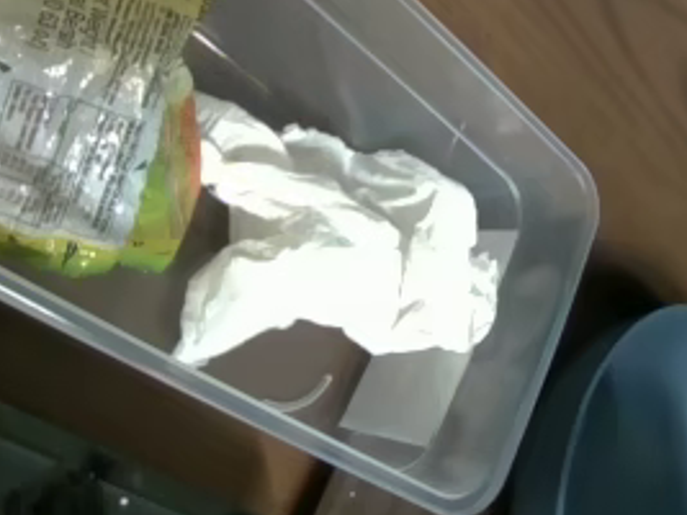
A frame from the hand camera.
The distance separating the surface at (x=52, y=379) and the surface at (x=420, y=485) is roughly 12.8 cm.
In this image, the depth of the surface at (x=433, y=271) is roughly 30.2 cm.
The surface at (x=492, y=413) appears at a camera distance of 28.2 cm.
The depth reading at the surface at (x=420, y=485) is 25.4 cm.
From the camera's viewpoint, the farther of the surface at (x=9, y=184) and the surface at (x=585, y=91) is the surface at (x=585, y=91).
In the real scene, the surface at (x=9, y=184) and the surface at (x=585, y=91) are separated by 30.8 cm, point to point.
